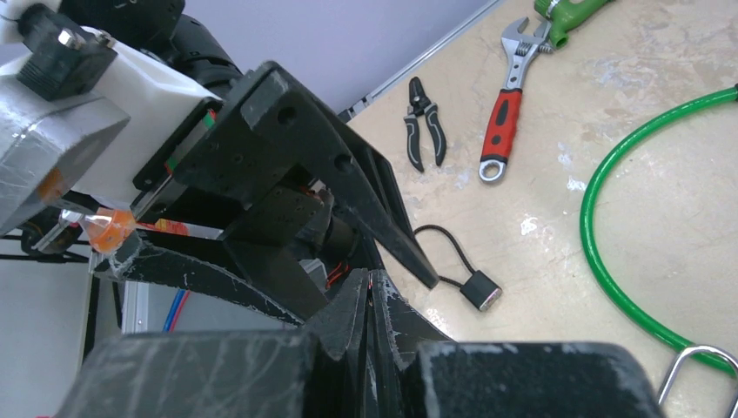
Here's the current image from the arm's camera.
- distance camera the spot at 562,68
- 18.9 inches.
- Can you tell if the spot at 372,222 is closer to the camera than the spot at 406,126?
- Yes.
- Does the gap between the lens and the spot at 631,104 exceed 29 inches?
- No.
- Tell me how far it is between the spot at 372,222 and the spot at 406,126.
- 16.9 inches.
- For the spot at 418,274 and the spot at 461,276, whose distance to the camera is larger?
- The spot at 461,276.
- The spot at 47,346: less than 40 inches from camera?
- No.
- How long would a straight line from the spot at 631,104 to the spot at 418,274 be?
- 15.0 inches.
